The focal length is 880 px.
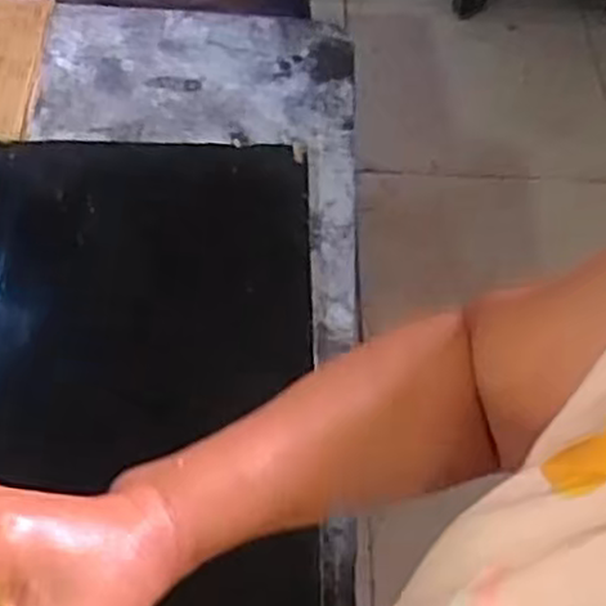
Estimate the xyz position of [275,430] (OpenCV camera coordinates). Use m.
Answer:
(-0.012, 0.056, 0.391)

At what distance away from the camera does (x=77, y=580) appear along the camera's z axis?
303 mm

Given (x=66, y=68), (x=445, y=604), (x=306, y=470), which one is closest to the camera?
(x=445, y=604)

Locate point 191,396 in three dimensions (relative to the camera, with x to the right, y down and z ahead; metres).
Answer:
(-0.105, 0.087, 0.816)

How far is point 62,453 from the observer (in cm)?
80.8

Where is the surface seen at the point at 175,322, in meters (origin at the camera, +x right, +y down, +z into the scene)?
(-0.122, 0.018, 0.831)

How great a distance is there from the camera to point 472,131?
221.6 cm

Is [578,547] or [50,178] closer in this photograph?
[578,547]

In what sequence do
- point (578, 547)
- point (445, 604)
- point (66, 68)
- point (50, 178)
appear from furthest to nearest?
point (66, 68) → point (50, 178) → point (445, 604) → point (578, 547)

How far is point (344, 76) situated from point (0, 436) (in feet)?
1.89

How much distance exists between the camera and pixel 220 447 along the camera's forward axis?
1.255 ft

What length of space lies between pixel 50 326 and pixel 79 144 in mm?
227

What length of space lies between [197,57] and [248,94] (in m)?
0.08

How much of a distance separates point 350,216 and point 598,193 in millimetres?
1329

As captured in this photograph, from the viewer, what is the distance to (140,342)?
32.15 inches

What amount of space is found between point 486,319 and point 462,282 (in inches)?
67.43

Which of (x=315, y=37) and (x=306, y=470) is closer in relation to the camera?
(x=306, y=470)

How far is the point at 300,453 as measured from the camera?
38.3 cm

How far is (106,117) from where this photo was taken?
988 millimetres

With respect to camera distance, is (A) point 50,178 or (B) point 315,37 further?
(B) point 315,37

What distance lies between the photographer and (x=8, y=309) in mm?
806

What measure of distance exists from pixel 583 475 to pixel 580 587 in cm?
3.6

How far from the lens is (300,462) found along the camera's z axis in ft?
1.25
